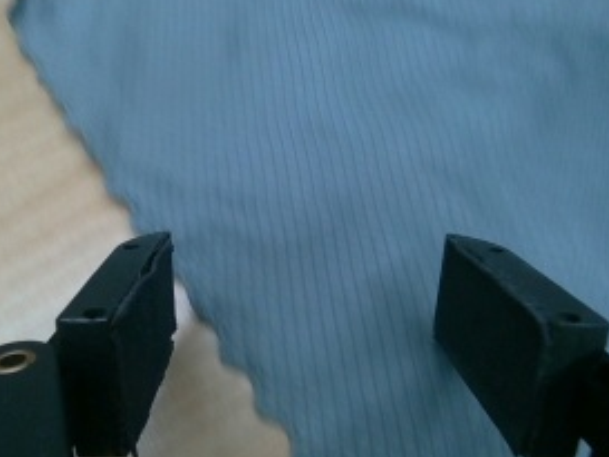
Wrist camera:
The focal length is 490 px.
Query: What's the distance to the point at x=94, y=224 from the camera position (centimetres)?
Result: Roughly 12.2 centimetres.
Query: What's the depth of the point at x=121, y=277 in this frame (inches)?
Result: The camera is 3.0 inches from the point at x=121, y=277.
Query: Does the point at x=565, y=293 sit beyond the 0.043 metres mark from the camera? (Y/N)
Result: Y
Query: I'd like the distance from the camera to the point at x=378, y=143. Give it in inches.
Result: Estimated at 5.5 inches.
